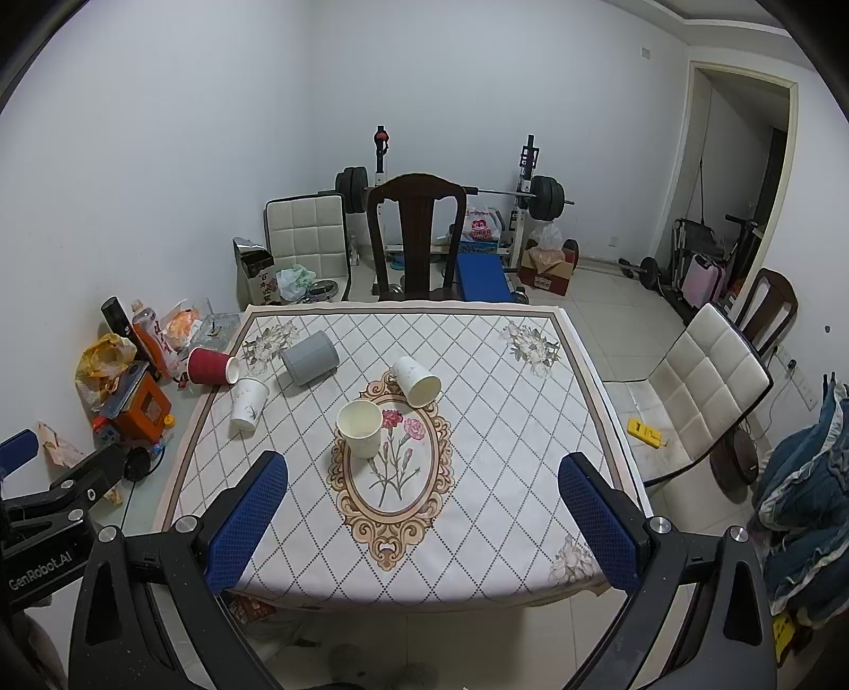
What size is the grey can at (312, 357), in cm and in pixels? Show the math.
Actual size ≈ 10.6 cm
Opposite edges: (287, 371), (333, 346)
Size in pixels = √((333 − 287)² + (371 − 346)²) = 52 px
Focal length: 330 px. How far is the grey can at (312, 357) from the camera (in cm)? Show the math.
Distance from the camera = focal length × actual size ÷ size in pixels = 330 × 10.6 ÷ 52 = 67.3 cm
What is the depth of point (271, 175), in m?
1.340
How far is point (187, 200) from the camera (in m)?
0.769
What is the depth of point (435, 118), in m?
1.785
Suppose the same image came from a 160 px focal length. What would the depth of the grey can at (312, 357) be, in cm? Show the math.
Distance from the camera = focal length × actual size ÷ size in pixels = 160 × 10.6 ÷ 52 = 32.6 cm
